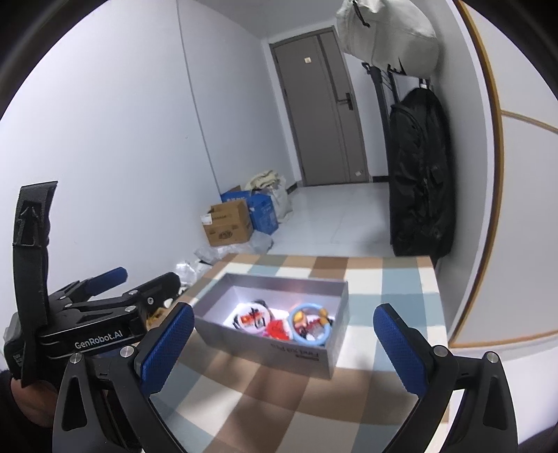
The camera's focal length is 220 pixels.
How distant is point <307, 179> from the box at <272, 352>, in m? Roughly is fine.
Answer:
2.63 m
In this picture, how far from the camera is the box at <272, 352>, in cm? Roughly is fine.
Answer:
20 cm
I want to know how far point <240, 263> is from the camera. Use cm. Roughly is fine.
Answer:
46 cm
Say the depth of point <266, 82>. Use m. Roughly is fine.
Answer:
1.98 m
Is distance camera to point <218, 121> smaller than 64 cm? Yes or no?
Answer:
no
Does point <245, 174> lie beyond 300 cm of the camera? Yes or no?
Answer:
no
